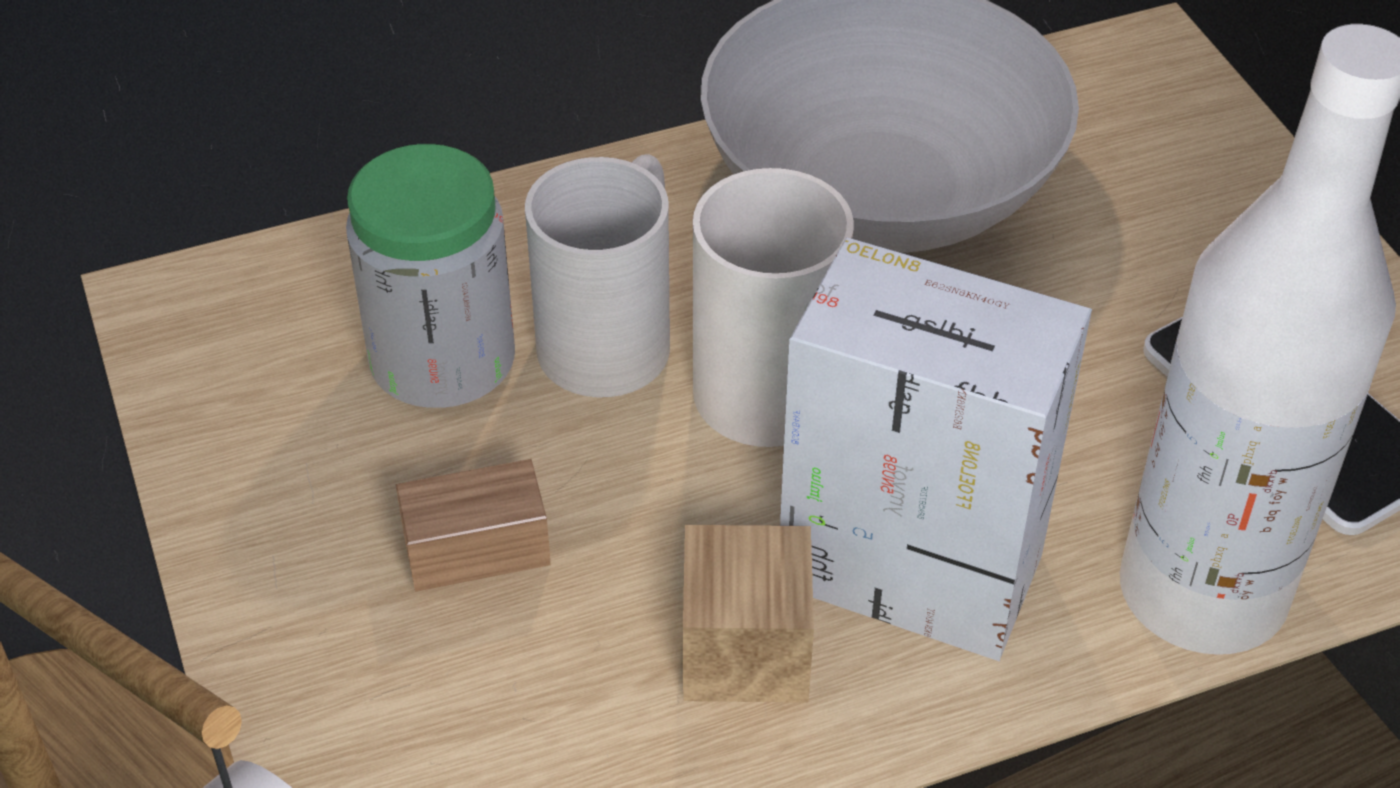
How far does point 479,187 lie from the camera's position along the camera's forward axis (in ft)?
3.08

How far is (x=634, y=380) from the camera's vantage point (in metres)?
1.00

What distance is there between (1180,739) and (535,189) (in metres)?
0.90

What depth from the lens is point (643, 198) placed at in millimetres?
983

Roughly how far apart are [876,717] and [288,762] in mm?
248

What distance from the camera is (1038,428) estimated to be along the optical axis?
2.586 feet

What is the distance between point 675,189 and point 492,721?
1.127 ft

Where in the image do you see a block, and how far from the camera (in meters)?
(474, 524), 0.907 meters

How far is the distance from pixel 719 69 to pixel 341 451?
0.938ft

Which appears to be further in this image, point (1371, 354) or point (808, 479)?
point (808, 479)

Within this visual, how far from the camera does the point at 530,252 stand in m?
0.96

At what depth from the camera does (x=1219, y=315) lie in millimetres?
778

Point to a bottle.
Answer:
(1270, 373)

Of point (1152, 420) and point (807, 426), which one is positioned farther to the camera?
point (1152, 420)

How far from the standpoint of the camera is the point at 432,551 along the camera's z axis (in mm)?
907

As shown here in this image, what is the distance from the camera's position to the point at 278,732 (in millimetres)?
876

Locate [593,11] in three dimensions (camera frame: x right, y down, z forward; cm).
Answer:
(-6.2, -22.4, 121.3)

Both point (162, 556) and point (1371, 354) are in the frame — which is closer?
point (1371, 354)

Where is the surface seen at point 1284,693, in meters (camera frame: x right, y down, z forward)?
(0.473, 0.242, 1.677)
